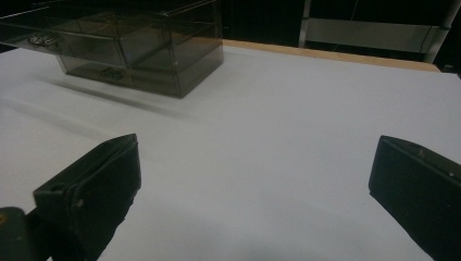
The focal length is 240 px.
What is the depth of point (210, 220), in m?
0.18
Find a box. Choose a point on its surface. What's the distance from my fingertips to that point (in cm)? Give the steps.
Where the fingertips would meet: at (248, 144), depth ≈ 11.2 cm
Box: at (139, 45), depth ≈ 24.2 cm
Ahead = object depth − fingertip depth = 24.2 − 11.2 = 13.0 cm
Right of the fingertips ≈ -10.2 cm
Down from the fingertips ≈ -9.4 cm
Total distance = √(ahead² + right² + down²) = √(13.0² + (-10.2)² + (-9.4)²) = 19.0 cm
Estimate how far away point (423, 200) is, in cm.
6.9
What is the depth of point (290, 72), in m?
0.37
